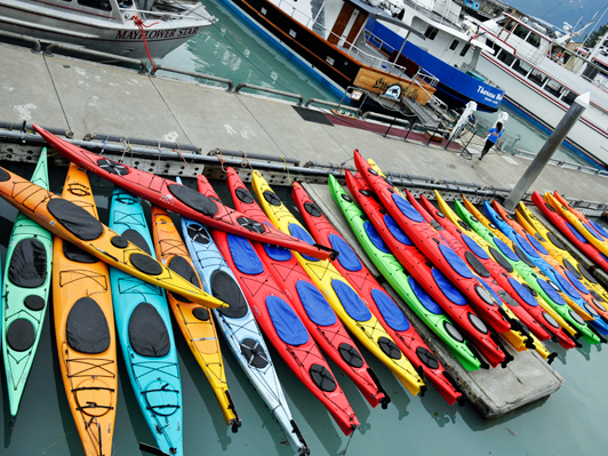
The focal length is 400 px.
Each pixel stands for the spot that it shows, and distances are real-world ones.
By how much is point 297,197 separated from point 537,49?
28227mm

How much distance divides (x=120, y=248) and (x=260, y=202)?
10.8 ft

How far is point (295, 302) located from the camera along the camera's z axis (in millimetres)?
6086

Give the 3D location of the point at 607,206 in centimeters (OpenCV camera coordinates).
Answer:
(1175, -84, 1540)

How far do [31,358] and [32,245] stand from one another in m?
1.57

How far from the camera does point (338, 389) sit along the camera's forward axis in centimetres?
514

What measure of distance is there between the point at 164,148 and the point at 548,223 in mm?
11363

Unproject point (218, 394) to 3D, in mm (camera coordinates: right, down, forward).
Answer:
(-959, 1881, 4571)

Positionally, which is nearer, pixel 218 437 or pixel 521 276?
pixel 218 437

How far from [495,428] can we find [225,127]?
25.8 feet

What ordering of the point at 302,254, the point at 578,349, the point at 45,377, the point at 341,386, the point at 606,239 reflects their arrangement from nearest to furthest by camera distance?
1. the point at 45,377
2. the point at 341,386
3. the point at 302,254
4. the point at 578,349
5. the point at 606,239

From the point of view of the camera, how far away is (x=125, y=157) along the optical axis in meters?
7.34

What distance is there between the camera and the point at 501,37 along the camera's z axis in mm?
29637

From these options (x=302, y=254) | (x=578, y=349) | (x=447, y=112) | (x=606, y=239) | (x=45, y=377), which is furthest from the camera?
(x=447, y=112)

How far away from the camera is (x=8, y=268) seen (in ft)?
15.6

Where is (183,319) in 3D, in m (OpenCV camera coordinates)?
(-1.54, 1.17, 5.18)

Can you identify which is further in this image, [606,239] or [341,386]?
[606,239]

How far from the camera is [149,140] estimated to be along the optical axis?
7.60m

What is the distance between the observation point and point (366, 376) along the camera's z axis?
5391 mm

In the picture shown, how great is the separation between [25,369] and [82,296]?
965mm

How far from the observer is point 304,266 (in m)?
6.79

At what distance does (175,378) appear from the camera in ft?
15.0

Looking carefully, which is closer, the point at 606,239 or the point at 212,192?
the point at 212,192
